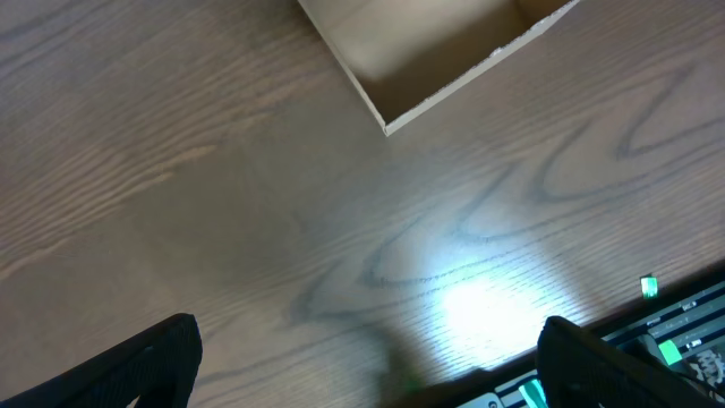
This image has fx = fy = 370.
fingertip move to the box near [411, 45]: 1.9 inches to the right / 2.1 inches up / 13.8 inches forward
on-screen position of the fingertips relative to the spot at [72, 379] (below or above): above
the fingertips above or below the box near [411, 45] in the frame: below
